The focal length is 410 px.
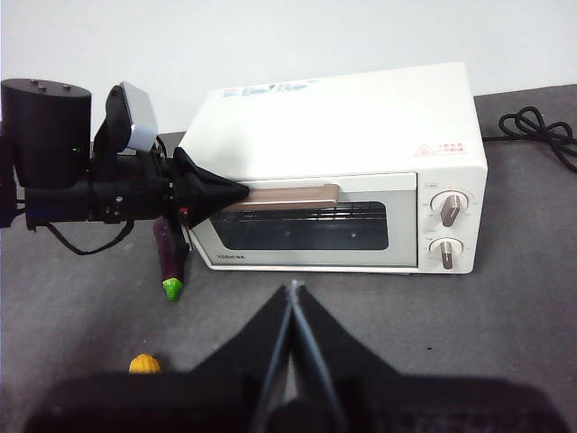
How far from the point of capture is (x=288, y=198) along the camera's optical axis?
0.431m

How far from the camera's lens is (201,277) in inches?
24.58

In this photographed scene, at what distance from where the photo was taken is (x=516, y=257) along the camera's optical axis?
543mm

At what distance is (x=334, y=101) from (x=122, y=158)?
26.7 centimetres

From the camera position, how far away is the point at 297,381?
113 mm

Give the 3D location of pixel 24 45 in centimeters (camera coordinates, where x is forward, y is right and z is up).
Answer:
(81.4, -54.4, 34.0)

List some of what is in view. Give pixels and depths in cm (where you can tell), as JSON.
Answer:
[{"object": "black cable", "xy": [541, 126]}, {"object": "oven", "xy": [361, 126], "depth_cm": 47.0}]

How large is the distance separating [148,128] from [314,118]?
0.720 feet

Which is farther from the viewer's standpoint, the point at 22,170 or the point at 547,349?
the point at 547,349

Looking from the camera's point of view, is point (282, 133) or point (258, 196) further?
point (282, 133)

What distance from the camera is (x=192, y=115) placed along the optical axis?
904 mm

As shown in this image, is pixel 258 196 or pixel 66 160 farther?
pixel 258 196

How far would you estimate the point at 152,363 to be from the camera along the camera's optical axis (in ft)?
1.671

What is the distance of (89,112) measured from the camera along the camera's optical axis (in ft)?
1.108

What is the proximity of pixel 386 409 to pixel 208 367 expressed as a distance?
4.0 cm

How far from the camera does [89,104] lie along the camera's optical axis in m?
0.336

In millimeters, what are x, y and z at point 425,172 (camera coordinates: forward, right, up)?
(403, 129, 42)

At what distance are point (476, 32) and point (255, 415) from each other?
80.2 cm
